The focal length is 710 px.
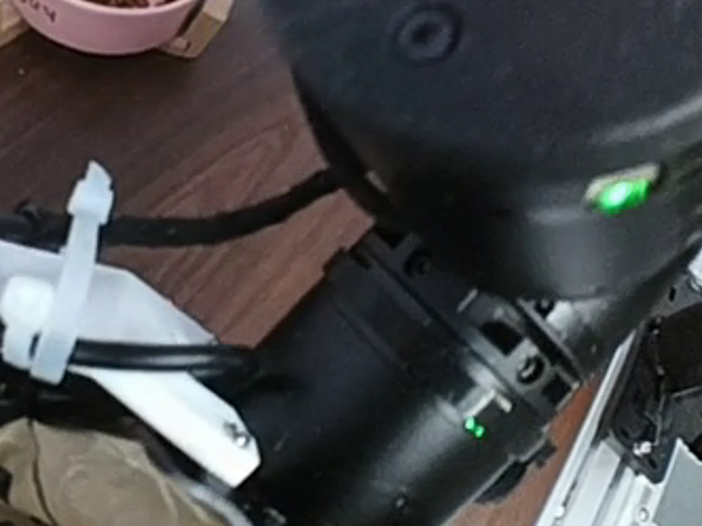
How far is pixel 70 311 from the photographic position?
0.10m

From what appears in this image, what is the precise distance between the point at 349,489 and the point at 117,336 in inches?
1.96

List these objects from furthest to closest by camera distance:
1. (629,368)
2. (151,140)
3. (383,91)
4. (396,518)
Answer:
(629,368), (151,140), (396,518), (383,91)

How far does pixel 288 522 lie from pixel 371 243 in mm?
55

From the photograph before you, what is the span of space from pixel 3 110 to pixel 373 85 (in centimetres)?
35.3

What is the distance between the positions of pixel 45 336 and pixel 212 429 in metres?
0.03

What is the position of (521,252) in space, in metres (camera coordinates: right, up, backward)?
(0.018, 0.001, -0.073)

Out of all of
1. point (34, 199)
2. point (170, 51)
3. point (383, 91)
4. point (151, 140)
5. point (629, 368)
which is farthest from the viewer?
point (629, 368)

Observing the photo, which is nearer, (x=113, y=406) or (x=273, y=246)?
(x=113, y=406)

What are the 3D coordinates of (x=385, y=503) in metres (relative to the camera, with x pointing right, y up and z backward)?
(0.007, -0.044, -0.124)

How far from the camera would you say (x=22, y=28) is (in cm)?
36.8

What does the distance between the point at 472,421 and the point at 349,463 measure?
0.075 feet

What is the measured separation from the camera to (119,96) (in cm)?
38.8

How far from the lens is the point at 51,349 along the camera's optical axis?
0.10 m

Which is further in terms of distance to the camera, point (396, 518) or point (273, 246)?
point (273, 246)

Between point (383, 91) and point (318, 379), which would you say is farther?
point (318, 379)

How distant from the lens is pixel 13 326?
9.8 centimetres

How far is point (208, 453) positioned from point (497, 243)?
0.06 metres

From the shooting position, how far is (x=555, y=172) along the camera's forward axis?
0.06 meters

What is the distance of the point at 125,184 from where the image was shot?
1.210ft

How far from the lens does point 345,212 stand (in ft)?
1.41

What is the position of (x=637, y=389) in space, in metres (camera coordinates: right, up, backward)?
(0.207, -0.091, -0.480)

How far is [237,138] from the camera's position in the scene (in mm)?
417
